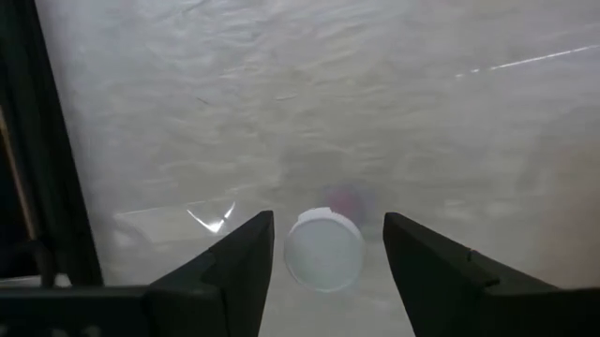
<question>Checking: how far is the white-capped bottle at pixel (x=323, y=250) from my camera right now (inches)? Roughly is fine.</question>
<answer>4</answer>
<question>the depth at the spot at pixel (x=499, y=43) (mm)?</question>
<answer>139</answer>
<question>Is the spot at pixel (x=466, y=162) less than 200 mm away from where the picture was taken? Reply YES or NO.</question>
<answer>YES</answer>
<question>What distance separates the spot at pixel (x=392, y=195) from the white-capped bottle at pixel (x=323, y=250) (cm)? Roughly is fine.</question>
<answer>7</answer>
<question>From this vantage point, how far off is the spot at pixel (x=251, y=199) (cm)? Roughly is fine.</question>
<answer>17</answer>
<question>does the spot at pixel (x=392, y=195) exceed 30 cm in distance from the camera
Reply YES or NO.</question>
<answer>NO</answer>
